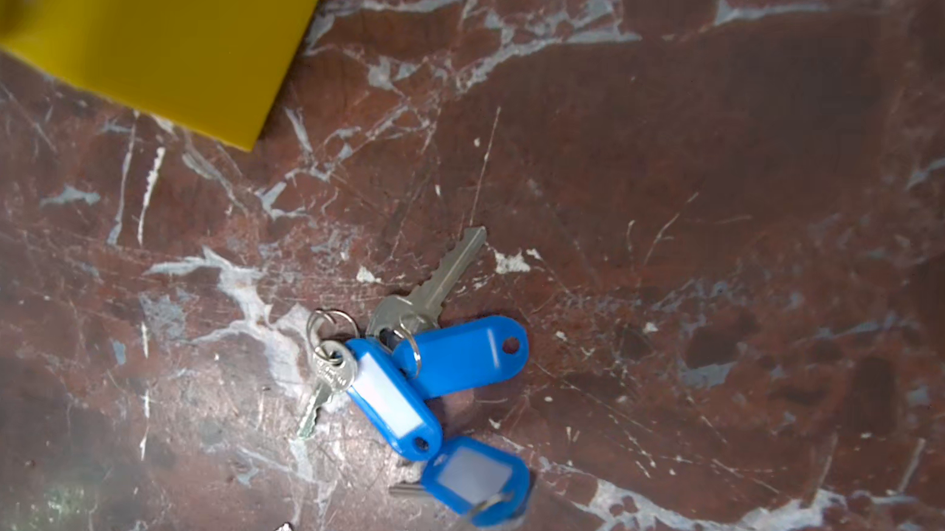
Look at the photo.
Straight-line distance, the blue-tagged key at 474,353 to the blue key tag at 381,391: 0.03 meters.
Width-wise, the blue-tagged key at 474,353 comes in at 0.02 meters.
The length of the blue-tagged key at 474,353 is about 0.04 meters.
